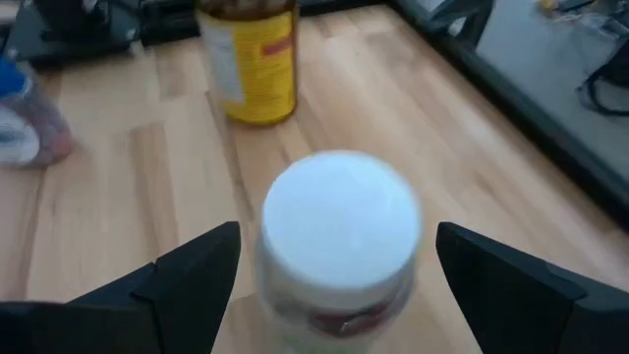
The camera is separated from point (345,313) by 9.4 cm.
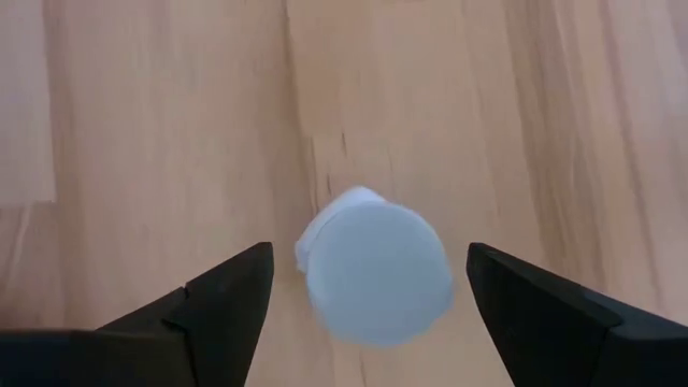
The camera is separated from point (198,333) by 6.1 cm.
